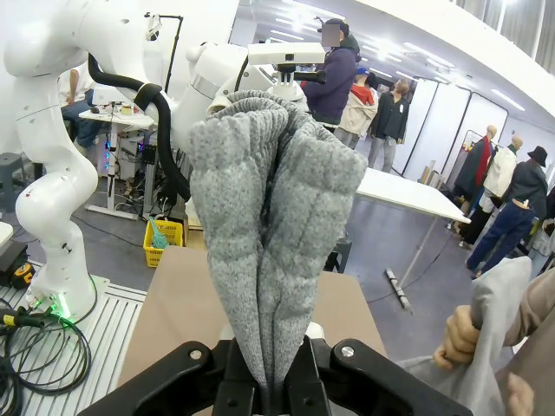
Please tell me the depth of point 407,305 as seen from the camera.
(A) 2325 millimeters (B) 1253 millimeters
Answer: (A)
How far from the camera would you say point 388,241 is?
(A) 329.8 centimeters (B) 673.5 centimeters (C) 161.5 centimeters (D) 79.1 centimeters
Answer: (A)
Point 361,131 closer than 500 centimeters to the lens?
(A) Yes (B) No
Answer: (A)
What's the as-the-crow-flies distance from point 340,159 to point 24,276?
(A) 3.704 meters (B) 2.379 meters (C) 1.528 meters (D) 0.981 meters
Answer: (D)
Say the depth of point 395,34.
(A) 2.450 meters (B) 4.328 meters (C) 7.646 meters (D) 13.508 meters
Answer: (B)
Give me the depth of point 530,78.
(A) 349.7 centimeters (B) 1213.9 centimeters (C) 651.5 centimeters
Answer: (A)
